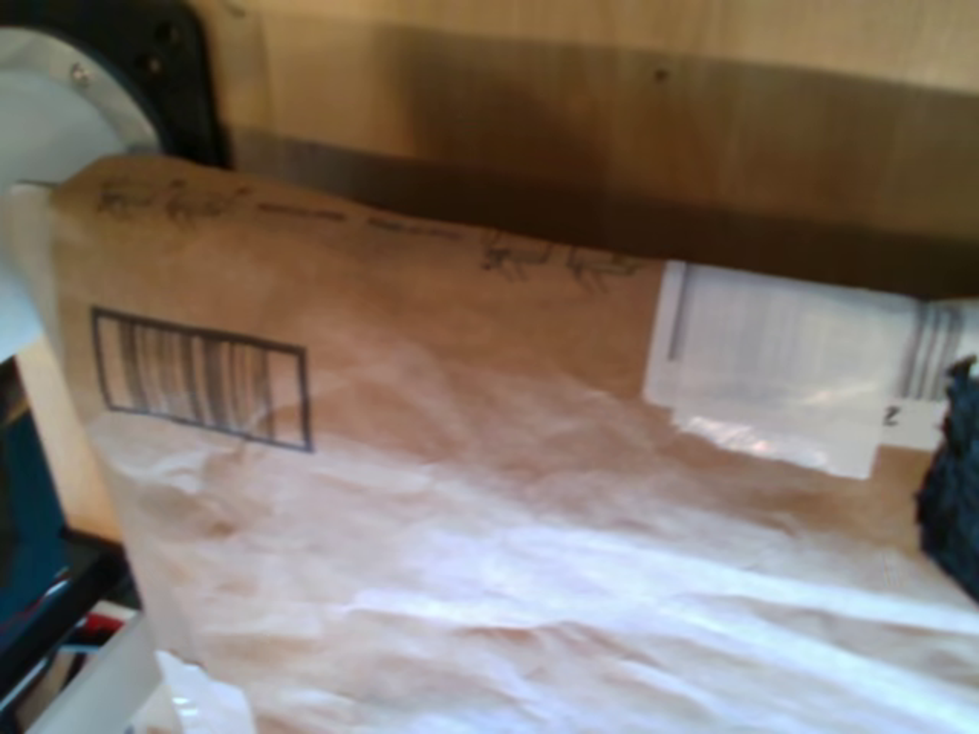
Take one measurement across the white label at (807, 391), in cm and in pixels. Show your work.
True span ~ 4.5 cm
Edges: (798, 464), (821, 285)
Span in the image = sqrt((821 - 798)**2 + (464 - 285)**2) = 180 px
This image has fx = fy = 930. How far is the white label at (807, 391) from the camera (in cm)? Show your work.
Distance from the camera = focal length * true span / span in the image = 930 * 4.5 / 180 = 23.2 cm
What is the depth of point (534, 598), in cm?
30.9
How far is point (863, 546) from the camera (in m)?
0.239
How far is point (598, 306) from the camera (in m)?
0.238
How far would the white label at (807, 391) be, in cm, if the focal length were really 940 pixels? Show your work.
Distance from the camera = focal length * true span / span in the image = 940 * 4.5 / 180 = 23.5 cm
